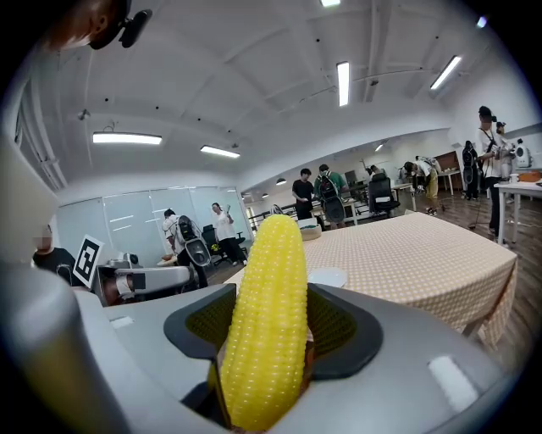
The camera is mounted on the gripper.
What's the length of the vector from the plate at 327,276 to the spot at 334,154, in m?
Straight line: 4.052 metres.

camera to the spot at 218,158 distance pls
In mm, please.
Roughly 4347 millimetres.

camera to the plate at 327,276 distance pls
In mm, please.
420 millimetres or so.

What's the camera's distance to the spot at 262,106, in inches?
Around 106.9 inches.

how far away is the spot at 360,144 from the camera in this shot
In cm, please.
About 285.6 centimetres.

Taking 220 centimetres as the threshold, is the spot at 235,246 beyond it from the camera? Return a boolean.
true

